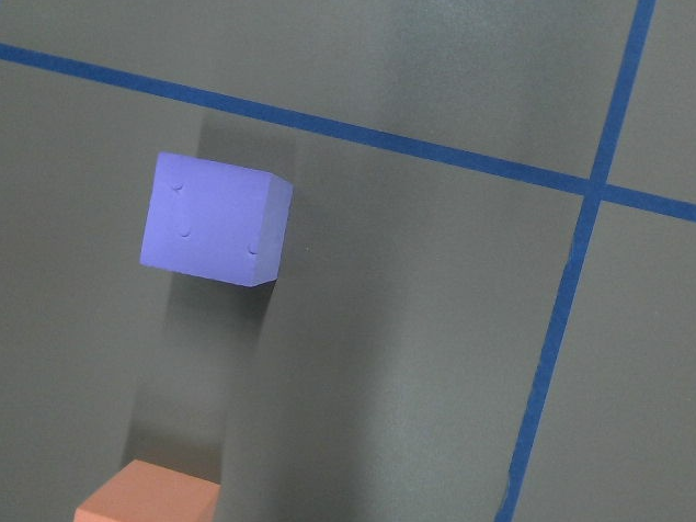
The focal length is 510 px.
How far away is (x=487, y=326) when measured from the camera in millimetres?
312

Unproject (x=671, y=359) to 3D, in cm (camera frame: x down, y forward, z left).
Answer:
(5.9, 30.4, -19.5)

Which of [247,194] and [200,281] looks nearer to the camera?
[247,194]

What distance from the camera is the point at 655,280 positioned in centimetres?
30.3

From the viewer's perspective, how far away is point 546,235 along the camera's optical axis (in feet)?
1.006

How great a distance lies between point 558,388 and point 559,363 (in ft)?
0.051

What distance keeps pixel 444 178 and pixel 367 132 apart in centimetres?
5.5

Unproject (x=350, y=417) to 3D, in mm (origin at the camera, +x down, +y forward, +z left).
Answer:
(99, 320, -1)

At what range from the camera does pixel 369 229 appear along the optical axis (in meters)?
0.315

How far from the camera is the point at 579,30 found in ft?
0.984

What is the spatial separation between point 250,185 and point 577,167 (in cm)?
19.4

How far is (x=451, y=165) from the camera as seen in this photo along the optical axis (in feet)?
1.015

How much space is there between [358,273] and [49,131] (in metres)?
0.222

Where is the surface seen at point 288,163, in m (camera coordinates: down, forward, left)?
(-0.061, 0.317, 0.037)

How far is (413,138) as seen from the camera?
0.310 meters

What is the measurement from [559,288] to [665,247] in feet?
0.219

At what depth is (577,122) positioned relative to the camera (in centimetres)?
30.2

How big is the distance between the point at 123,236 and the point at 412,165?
0.191m

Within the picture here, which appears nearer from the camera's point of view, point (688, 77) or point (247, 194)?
point (247, 194)

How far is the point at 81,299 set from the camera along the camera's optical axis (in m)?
0.331

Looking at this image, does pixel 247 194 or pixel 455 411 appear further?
pixel 455 411
